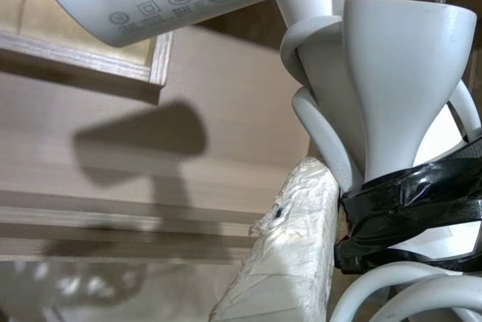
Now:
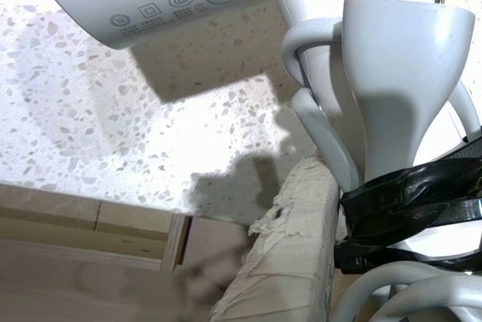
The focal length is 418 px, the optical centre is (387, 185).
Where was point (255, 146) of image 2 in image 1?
out of view
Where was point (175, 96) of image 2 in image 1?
out of view
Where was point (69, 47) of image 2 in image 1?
out of view
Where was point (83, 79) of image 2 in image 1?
out of view
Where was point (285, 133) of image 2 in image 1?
out of view
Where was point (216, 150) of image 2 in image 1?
out of view
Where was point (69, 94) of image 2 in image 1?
out of view
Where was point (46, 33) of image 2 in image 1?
out of view
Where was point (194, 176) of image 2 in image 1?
out of view
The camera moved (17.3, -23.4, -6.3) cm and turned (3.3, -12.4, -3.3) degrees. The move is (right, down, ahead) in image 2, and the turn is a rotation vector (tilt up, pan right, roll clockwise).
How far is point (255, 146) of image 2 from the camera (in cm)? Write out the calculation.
In image 1: out of view, so can't triangulate
Estimated depth: about 23.6 cm
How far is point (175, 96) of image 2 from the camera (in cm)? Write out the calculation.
In image 1: out of view, so can't triangulate
Estimated depth: about 22.1 cm
